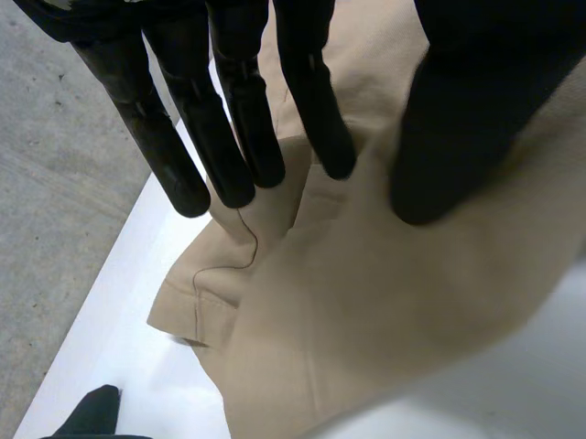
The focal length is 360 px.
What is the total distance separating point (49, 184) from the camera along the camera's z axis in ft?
1.570

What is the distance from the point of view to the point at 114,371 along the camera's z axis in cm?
29.5

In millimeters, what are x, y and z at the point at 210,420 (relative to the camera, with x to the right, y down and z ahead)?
(-44, 104, 187)

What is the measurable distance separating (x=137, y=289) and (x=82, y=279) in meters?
0.193

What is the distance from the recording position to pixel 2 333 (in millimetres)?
428

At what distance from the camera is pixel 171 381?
22.9cm

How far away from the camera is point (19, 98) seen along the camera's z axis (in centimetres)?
46.6

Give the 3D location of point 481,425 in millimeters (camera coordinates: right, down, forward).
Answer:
(56, 61, 107)

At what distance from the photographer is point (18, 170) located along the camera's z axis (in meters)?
0.457

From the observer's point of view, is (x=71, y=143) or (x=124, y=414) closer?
(x=124, y=414)

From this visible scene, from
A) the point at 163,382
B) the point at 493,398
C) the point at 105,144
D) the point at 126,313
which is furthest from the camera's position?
the point at 105,144

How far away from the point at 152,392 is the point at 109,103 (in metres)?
0.464

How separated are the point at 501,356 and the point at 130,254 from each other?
0.416 meters

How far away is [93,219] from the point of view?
51.0 centimetres

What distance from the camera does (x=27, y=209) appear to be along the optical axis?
459 mm

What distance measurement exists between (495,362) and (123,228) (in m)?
0.526

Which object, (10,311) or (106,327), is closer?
(106,327)

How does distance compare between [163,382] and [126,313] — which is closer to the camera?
[163,382]

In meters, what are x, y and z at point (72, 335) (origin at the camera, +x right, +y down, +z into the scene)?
(-0.278, 0.142, 0.447)

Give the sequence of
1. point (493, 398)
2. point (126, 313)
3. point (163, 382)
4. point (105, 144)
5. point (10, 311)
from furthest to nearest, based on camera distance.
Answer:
point (105, 144) > point (10, 311) > point (126, 313) > point (163, 382) > point (493, 398)

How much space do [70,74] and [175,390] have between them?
0.495 m

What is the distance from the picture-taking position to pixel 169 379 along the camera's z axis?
0.760ft

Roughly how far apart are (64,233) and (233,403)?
0.424m
